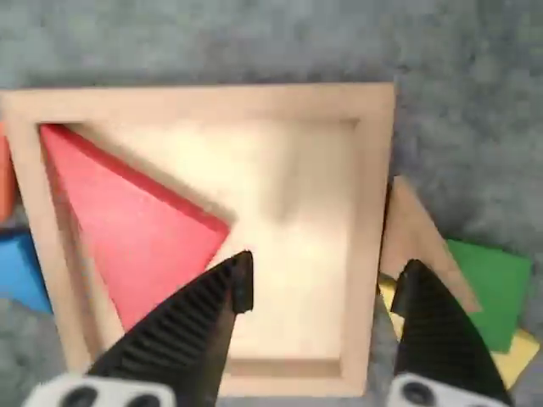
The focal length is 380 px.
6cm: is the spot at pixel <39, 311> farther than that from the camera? yes
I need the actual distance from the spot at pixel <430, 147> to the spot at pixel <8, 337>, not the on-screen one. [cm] 18.7
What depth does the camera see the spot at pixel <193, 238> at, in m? 0.133
